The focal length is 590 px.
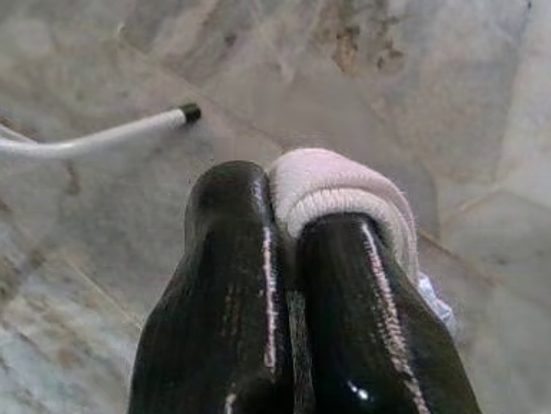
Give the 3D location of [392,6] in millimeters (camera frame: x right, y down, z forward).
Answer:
(185, -317, 907)

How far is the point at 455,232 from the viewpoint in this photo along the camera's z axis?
2.475 feet

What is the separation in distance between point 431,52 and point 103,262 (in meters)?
0.562

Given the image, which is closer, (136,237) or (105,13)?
(136,237)

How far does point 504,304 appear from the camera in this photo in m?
0.719

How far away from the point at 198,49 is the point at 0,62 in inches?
12.96

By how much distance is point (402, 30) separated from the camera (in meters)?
0.885

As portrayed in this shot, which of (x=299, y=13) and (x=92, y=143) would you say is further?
(x=299, y=13)

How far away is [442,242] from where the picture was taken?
750mm

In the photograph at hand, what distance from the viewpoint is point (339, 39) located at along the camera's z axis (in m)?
0.886

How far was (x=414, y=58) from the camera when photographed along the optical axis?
864mm

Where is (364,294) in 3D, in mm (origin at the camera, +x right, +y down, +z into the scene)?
(10, 10, 66)

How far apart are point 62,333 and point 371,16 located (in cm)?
64.4

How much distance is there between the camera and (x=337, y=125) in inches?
32.48

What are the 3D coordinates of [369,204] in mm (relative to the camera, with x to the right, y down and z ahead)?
(13, -1, 80)

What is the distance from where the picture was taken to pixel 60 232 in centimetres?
78.4

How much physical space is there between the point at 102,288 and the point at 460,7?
0.675 m

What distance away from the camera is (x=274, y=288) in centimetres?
6.8

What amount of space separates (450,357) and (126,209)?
0.762 metres

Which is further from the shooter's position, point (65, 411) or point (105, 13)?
point (105, 13)

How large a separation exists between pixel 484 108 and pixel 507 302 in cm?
27.3
